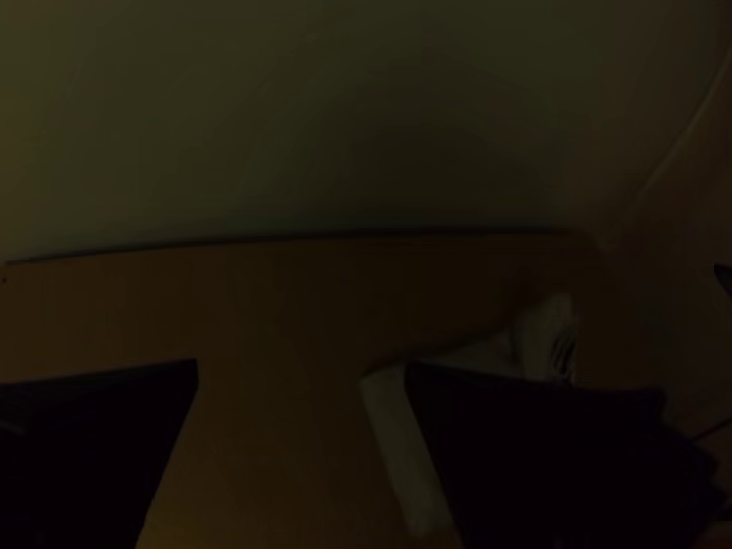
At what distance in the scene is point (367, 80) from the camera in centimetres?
33.3

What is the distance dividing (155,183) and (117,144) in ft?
0.23

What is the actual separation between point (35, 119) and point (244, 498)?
434mm

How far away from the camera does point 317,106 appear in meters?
0.34

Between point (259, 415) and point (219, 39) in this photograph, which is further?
point (259, 415)

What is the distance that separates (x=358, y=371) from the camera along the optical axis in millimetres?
400

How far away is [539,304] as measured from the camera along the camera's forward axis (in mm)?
570

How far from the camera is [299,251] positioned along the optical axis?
1.581 ft

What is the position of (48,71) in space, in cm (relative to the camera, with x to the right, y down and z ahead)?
(-26.9, -18.9, 17.3)

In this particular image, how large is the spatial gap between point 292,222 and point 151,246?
0.20 metres

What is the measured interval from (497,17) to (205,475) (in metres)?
0.58

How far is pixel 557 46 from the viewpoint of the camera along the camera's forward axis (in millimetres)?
349

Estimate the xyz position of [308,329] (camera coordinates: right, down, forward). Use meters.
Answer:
(-0.068, 0.066, 0.413)

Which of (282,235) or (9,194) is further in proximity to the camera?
(282,235)

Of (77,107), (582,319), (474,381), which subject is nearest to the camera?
(474,381)

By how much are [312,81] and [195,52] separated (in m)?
0.12

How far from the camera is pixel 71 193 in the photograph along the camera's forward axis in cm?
28.9

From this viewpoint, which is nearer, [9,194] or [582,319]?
[9,194]

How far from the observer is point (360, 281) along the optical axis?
1.581 ft

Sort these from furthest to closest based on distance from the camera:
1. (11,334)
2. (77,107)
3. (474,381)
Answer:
(11,334) → (77,107) → (474,381)

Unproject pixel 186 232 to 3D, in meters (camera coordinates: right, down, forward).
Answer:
(-0.235, -0.057, 0.420)

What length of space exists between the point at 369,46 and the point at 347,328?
0.33 meters

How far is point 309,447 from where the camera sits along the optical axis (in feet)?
1.08
